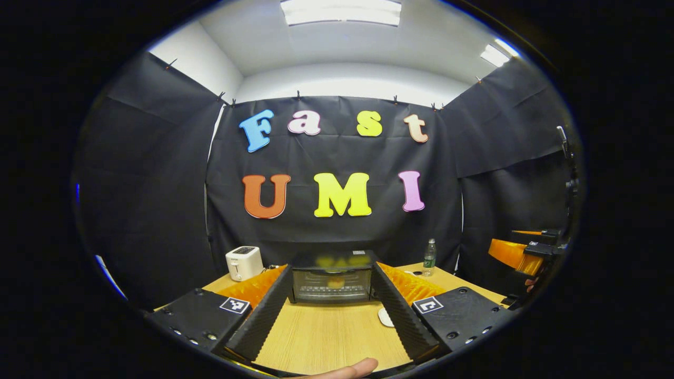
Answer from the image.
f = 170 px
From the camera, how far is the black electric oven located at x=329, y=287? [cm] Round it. 47 centimetres.
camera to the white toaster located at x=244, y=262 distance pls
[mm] 551 millimetres.
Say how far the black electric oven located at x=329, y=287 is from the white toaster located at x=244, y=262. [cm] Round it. 36 centimetres.
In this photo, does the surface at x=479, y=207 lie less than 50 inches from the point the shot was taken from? Yep.
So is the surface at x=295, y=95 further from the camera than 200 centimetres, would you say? Nope.
